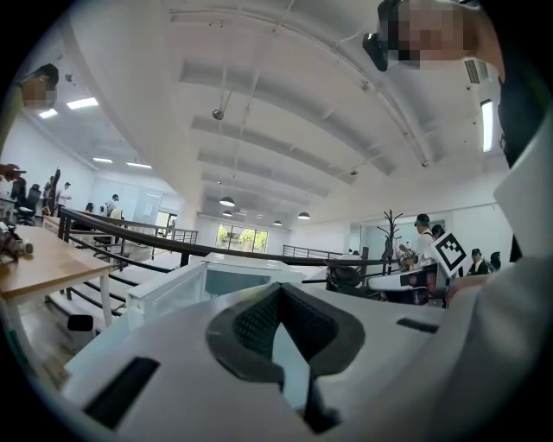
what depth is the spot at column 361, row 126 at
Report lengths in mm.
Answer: Roughly 2220 millimetres.
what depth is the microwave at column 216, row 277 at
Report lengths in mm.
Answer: Roughly 689 millimetres.
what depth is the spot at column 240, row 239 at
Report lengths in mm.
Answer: Roughly 5428 millimetres.
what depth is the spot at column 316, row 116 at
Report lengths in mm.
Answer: Roughly 2216 millimetres.
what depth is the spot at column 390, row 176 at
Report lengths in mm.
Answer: Roughly 3437 millimetres.
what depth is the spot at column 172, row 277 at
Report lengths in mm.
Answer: Roughly 242 millimetres.
